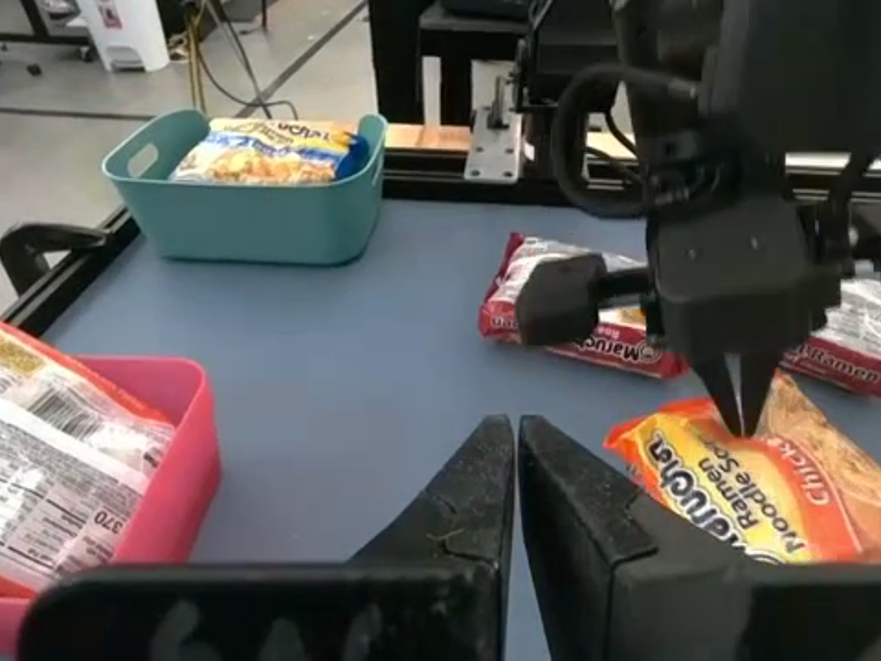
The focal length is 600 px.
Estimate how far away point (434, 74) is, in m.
0.981
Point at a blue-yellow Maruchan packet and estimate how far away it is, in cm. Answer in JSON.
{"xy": [268, 153], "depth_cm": 46.5}
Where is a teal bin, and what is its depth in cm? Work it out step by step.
Position in the image: (204, 221)
Edge pixels: (114, 183), (380, 191)
Size in the image = sqrt((380 - 114)**2 + (191 - 183)**2) = 266 px
Physical size ~ 19.1 cm
Distance from the camera = focal length * physical size / size in the image = 600 * 19.1 / 266 = 43.1 cm
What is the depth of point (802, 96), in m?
0.151
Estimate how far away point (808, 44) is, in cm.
14.6
